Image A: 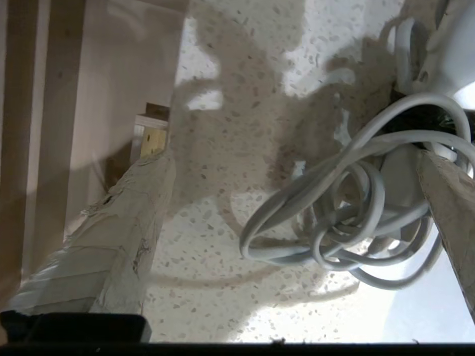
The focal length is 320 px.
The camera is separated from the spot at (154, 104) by 731 mm.
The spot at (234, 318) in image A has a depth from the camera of 222 mm.
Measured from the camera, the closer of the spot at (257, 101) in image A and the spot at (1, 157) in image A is the spot at (257, 101) in image A.
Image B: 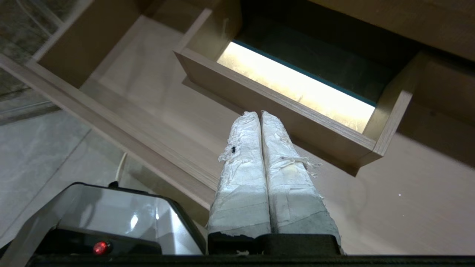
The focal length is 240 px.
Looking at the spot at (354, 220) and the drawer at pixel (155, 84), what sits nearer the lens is the spot at (354, 220).
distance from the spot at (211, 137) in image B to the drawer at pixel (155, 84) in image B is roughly 198 mm
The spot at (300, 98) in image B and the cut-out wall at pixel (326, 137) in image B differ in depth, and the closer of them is the cut-out wall at pixel (326, 137) in image B.
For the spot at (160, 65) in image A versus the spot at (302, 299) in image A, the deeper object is the spot at (160, 65) in image A.
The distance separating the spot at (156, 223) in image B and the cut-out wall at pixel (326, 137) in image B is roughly 376 mm.
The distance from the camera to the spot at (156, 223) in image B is 494 mm.
